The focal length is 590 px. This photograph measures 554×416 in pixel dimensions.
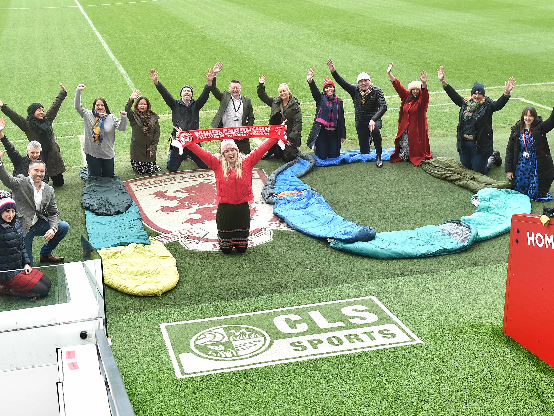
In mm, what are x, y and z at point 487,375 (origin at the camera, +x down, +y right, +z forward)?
(1609, 2027, 5713)

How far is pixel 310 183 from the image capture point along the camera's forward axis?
11.3 metres

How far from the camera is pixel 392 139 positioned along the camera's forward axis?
14.1 m

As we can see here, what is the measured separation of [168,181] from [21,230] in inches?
180

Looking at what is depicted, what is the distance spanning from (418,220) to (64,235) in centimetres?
539

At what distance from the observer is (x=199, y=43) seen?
24874mm

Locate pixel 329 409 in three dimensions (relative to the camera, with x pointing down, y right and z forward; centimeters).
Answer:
(180, 47, 528)

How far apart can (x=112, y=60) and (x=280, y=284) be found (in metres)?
17.3

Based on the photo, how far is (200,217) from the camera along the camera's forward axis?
31.9ft

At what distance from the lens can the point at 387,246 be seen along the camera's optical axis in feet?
27.1

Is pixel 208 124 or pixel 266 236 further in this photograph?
pixel 208 124

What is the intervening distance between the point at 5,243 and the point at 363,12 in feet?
87.6

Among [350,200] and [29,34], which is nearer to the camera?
[350,200]

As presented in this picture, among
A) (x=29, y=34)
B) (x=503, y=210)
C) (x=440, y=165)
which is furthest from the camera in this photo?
(x=29, y=34)

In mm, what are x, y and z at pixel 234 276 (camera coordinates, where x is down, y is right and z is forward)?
(910, -559, 7807)

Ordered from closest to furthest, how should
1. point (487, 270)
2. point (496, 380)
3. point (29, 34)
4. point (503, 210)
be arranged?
point (496, 380), point (487, 270), point (503, 210), point (29, 34)

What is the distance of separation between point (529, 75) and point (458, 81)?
8.36 feet

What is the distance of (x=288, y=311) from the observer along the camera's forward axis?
6935 millimetres

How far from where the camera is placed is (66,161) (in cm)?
1257

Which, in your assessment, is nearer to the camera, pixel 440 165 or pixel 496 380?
pixel 496 380

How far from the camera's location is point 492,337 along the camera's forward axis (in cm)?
635

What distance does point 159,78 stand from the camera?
20131 millimetres

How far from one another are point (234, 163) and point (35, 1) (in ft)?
114
